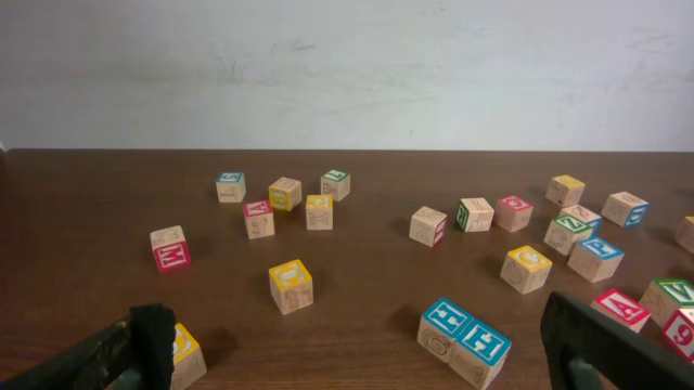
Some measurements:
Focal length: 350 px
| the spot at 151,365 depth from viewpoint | 83 millimeters. |
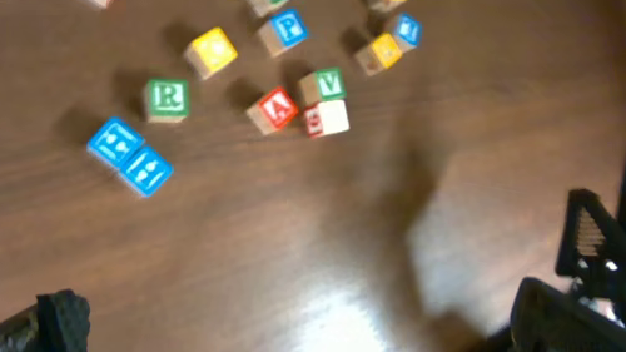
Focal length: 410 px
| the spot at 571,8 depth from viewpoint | 706 millimeters. |
